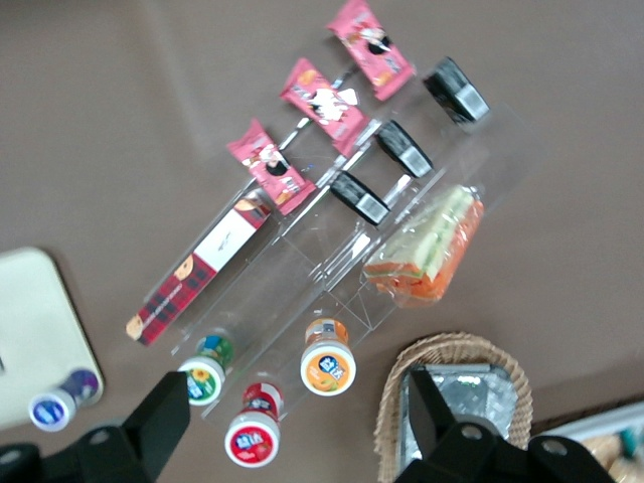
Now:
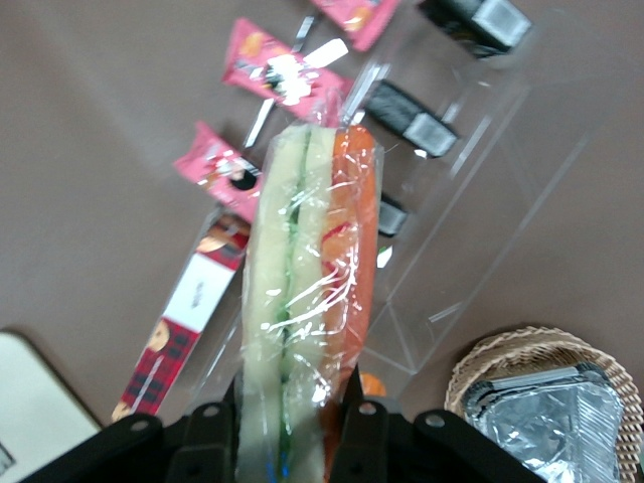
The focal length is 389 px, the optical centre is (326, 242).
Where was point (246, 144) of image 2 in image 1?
[281, 145]
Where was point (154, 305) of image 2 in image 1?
[174, 253]
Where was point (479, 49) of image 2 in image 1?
[456, 116]
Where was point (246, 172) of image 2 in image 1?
[279, 163]
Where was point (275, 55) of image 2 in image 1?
[321, 88]
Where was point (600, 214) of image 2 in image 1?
[524, 256]
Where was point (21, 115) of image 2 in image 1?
[114, 84]
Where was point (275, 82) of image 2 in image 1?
[316, 105]
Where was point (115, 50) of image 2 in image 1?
[201, 56]
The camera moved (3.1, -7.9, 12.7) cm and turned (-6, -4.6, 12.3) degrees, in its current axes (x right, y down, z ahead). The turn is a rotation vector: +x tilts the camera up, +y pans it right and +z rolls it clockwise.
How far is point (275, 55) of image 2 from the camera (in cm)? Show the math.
Match in image 1: (321, 88)
Lens distortion: small
Without the rotation = (321, 88) rotated by (6, 4.6, -12.3) degrees = (314, 41)
Disparity in x = 314 - 275 = 39 px
Pixels from centre = 314 - 326 = -12 px
Depth = (focal length · move right - pixels from centre · move ahead) / disparity = (389 · 3.1 - (-12) · 12.7) / 39 = (1205.9 - (-152.4)) / 39 = 1358.3 / 39 = 34.8 cm
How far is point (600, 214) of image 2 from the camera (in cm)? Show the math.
Match in image 1: (524, 256)
Lens distortion: small
Without the rotation = (524, 256) rotated by (6, 4.6, -12.3) degrees = (560, 167)
Disparity in y = 167 - 214 = -47 px
Pixels from centre = 167 - 242 = -75 px
Depth = (focal length · move down - pixels from centre · move ahead) / disparity = (389 · (-7.9) - (-75) · 12.7) / (-47) = (-3073.1 - (-952.5)) / (-47) = -2120.6 / (-47) = 45.1 cm
